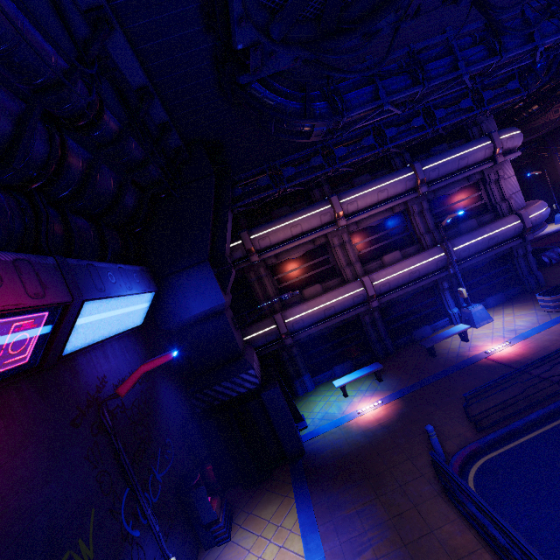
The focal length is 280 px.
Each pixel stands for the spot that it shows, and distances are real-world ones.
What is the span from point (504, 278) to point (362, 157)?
1197 centimetres

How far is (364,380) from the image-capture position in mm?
14250

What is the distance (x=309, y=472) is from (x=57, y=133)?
11.8m

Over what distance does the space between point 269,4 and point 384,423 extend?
1281cm

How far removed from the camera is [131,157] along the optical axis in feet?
25.3

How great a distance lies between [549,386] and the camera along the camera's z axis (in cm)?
867

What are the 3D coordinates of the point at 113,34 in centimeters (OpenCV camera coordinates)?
(-311, -458, 523)

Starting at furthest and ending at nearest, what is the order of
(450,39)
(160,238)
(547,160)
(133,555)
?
(547,160) > (160,238) > (450,39) > (133,555)

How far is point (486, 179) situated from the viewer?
16.3 meters

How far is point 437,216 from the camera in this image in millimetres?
16578

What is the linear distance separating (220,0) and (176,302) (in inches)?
344

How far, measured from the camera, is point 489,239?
15.5m

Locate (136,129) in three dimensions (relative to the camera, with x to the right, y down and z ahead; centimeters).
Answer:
(-343, -360, 667)

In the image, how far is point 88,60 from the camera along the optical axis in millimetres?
4879

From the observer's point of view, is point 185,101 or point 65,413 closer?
point 65,413

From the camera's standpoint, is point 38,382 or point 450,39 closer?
point 38,382

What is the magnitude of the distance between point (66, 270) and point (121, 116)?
4418 mm

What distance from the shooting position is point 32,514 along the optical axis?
14.6 feet

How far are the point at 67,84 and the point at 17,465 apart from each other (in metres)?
5.82

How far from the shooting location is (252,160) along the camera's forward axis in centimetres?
1474

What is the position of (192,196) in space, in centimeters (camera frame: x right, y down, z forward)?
(-336, -323, 1082)

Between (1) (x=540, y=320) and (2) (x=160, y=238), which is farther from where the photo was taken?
(1) (x=540, y=320)

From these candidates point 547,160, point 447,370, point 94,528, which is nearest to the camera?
point 94,528
